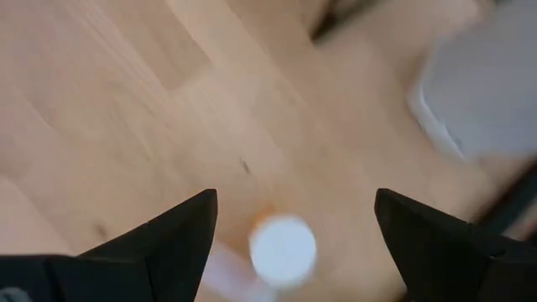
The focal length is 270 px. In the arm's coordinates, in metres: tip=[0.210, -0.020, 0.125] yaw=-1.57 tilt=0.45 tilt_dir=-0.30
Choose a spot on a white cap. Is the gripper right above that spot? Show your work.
White cap: at (282, 239)
Spot straight below the gripper: (260, 183)
Offset right in the image ≈ 0.008 m
Offset up in the image ≈ -0.033 m
Image right, in the arm's axes = (cos(yaw), sin(yaw)) = (cos(-1.57), sin(-1.57)) = (0.001, -1.000)
Image up, in the arm's axes = (-sin(yaw), cos(yaw)) = (1.000, 0.001)
Move = offset right · image right + offset up · image up = 0.008 · (0.001, -1.000) + (-0.033) · (1.000, 0.001) = (-0.033, -0.008) m
Target = tip + move = (0.210, -0.020) + (-0.033, -0.008) = (0.177, -0.028) m
Distance to move = √((-0.033)² + (-0.008)²) = 0.034 m
Lined up (within 0.02 m)? 0.034 ≥ 0.02, so no
